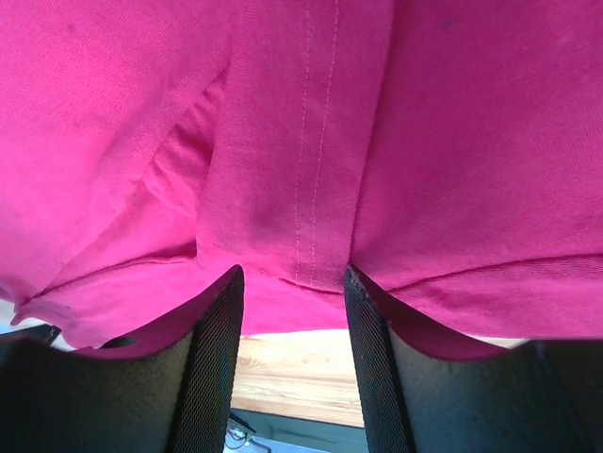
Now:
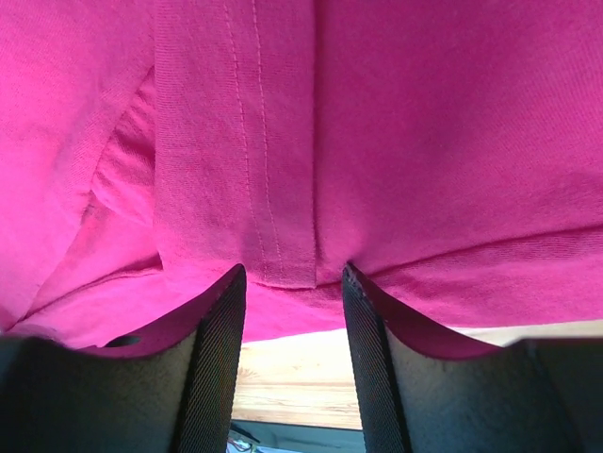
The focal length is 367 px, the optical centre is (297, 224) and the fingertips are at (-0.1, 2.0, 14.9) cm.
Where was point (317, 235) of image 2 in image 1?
[354, 243]
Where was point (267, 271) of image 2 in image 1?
[298, 270]
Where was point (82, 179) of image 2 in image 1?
[137, 168]
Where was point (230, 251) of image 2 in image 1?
[267, 247]
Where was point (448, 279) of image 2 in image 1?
[474, 292]
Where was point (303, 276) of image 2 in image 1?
[334, 279]
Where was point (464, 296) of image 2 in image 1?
[488, 309]
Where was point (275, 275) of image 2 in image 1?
[306, 276]
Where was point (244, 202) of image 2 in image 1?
[290, 203]
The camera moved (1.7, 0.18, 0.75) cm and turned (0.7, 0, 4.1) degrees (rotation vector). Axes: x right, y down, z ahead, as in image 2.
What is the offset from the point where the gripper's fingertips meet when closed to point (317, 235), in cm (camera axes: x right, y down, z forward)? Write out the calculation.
In image 1: (354, 243)
Lens distortion: small
Without the rotation = (354, 243) rotated by (-0.7, 0, -4.1) degrees = (355, 243)
Parallax in x = 355 - 317 = 38 px
Pixels from centre = 355 - 297 = 58 px
Depth = (focal length * move right - pixels from centre * move ahead) / parallax = (367 * 1.7 - 58 * 0.75) / 38 = (623.9 - 43.5) / 38 = 580.4 / 38 = 15.3 cm
Right of the camera = (x - centre x) * depth / focal length = (317 - 297) * 15.3 / 367 = 0.8 cm
Down from the camera = (y - centre y) * depth / focal length = (235 - 224) * 15.3 / 367 = 0.5 cm
From the fingertips = (right, down, depth) - fingertips = (0.8, 0.5, 15.3) - (-0.1, 2.0, 14.9) = (0.9, -1.5, 0.4) cm
Is that point where the fingertips would close? maybe
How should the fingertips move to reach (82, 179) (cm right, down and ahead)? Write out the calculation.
In image 1: (137, 168)
Lens distortion: small
Without the rotation = (137, 168) rotated by (-0.7, 0, -4.1) degrees = (134, 184)
Parallax in x = 134 - 82 = 52 px
Pixels from centre = 134 - 297 = -163 px
Depth = (focal length * move right - pixels from centre * move ahead) / parallax = (367 * 1.7 - (-163) * 0.75) / 52 = (623.9 - (-122.25)) / 52 = 746.15 / 52 = 14.3 cm
Right of the camera = (x - centre x) * depth / focal length = (82 - 297) * 14.3 / 367 = -8.4 cm
Down from the camera = (y - centre y) * depth / focal length = (179 - 224) * 14.3 / 367 = -1.8 cm
From the fingertips = (right, down, depth) - fingertips = (-8.4, -1.8, 14.3) - (-0.1, 2.0, 14.9) = (-8.3, -3.8, -0.6) cm
Is that point where the fingertips would close? no
